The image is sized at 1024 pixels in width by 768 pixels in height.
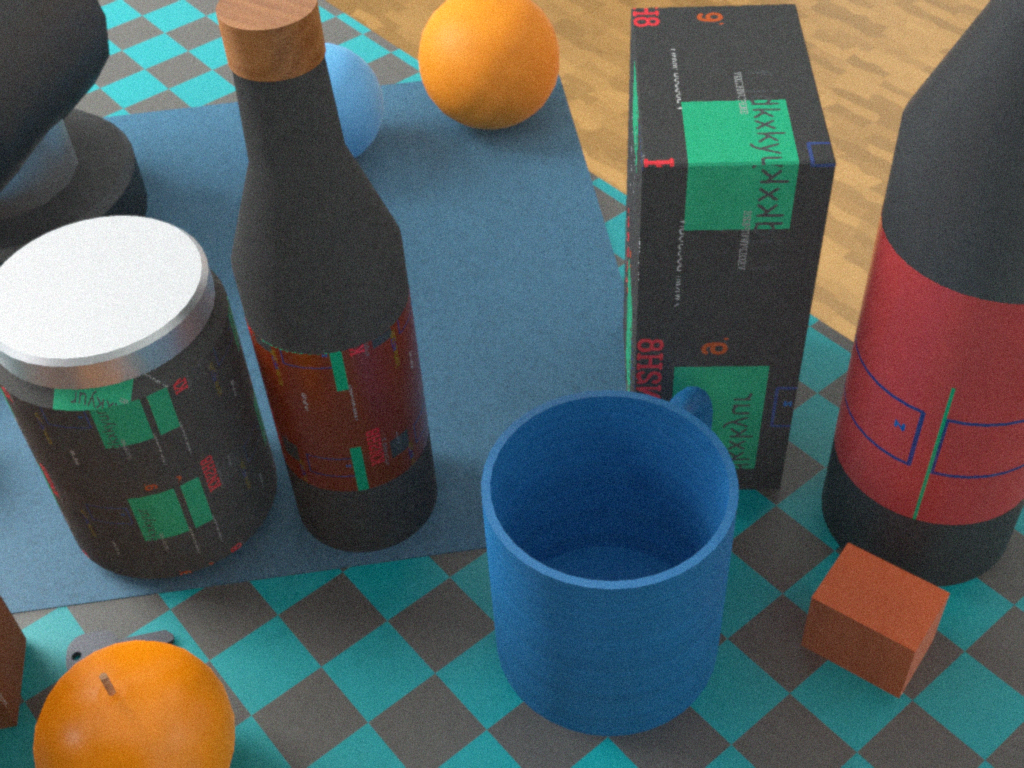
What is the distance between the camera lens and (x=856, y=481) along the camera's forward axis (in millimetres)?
471

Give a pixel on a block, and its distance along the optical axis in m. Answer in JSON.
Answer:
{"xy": [873, 619], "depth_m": 0.440}

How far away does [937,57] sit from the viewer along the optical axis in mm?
1864

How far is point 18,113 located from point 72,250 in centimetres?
15.3

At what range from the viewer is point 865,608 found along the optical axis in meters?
0.444

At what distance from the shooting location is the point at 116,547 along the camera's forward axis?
1.592 ft

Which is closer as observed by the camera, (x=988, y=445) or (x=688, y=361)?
(x=988, y=445)

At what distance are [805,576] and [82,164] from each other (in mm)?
425

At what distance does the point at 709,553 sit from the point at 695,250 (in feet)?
0.354

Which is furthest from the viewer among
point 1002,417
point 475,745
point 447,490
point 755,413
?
point 447,490

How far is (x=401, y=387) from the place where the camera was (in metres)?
0.458

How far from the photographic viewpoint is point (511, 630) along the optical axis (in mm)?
431

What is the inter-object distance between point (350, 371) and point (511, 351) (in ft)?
0.536

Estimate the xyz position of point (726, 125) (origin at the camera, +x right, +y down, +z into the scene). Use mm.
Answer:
(73, -88, 418)

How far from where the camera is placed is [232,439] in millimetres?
475

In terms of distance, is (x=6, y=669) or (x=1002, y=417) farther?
(x=6, y=669)

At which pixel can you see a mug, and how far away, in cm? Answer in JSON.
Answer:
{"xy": [609, 522], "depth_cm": 49.1}

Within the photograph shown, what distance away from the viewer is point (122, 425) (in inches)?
17.11

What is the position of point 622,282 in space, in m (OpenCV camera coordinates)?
(0.055, -0.051, 0.620)
